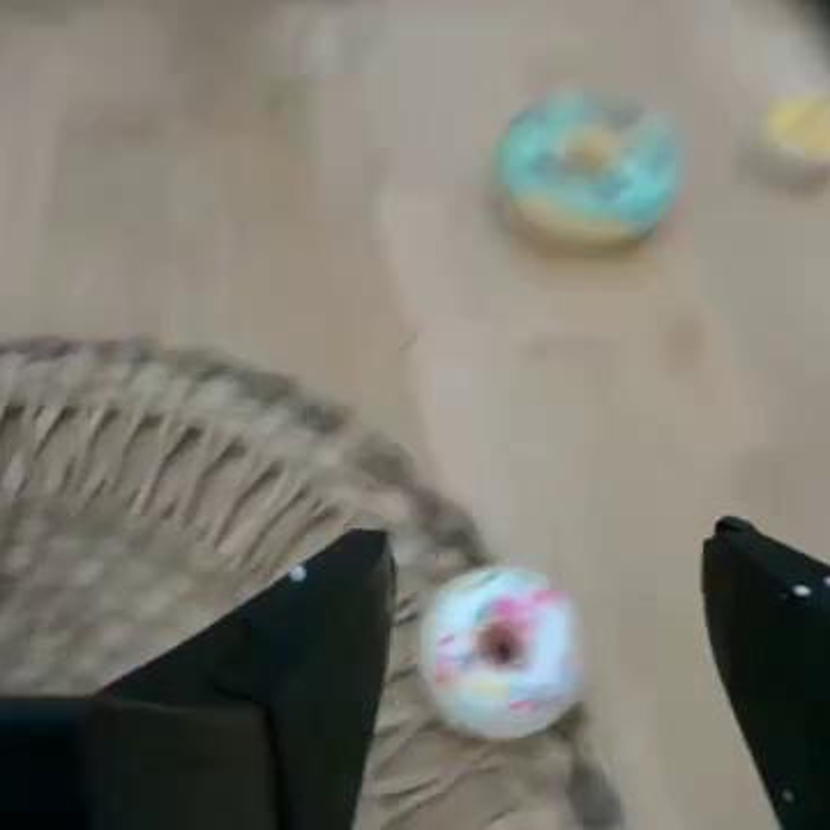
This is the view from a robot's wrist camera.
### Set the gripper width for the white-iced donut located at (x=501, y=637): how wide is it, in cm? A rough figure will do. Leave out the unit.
4

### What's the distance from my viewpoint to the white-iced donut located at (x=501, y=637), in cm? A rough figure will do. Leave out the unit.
21

